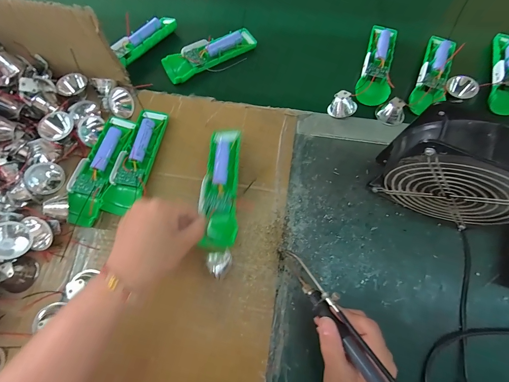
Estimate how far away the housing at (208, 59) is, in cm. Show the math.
Opposite edges: (165, 73), (250, 33)
True span: about 15.6 cm
Span in pixels = sqrt((250 - 165)^2 + (73 - 33)^2) = 94 px
Focal length: about 260 px
Distance from the camera = focal length * true span / span in pixels = 260 * 15.6 / 94 = 43.1 cm
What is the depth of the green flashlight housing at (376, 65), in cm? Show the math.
Opposite edges: (390, 28), (368, 106)
True span: about 13.1 cm
Span in pixels = sqrt((390 - 368)^2 + (106 - 28)^2) = 81 px
Distance from the camera = focal length * true span / span in pixels = 260 * 13.1 / 81 = 42.0 cm
